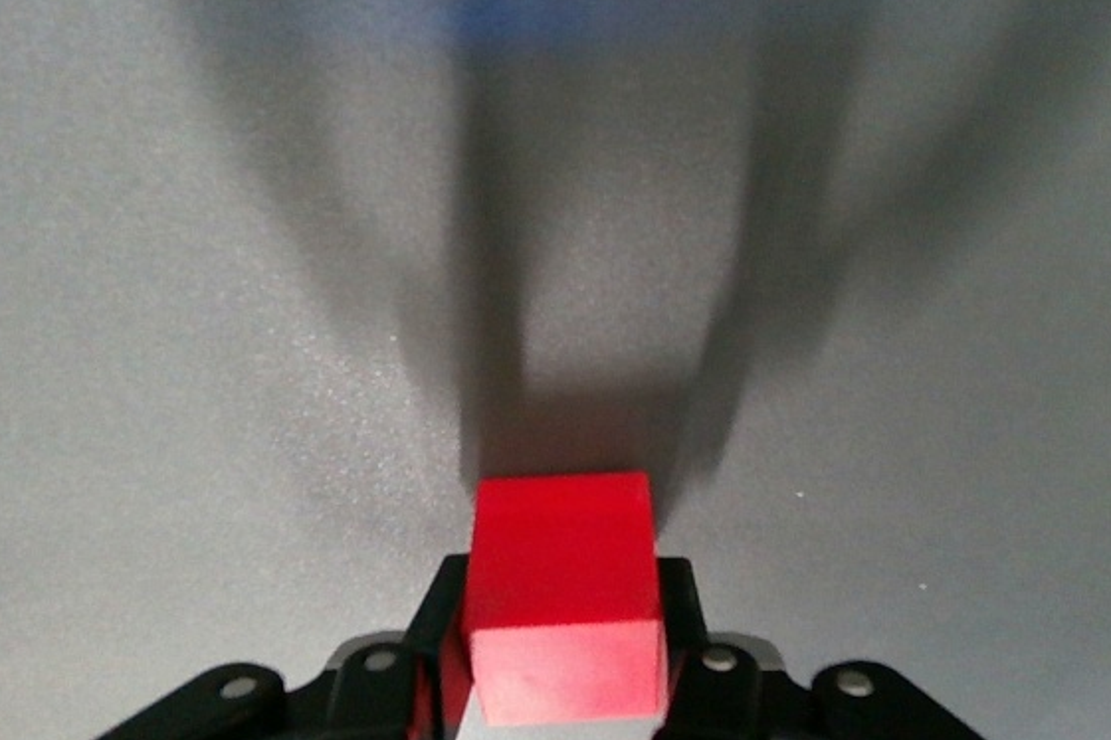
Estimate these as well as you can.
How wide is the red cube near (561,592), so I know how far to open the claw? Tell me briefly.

Roughly 34 millimetres.

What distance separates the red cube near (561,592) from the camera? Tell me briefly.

Somewhere near 134 millimetres.

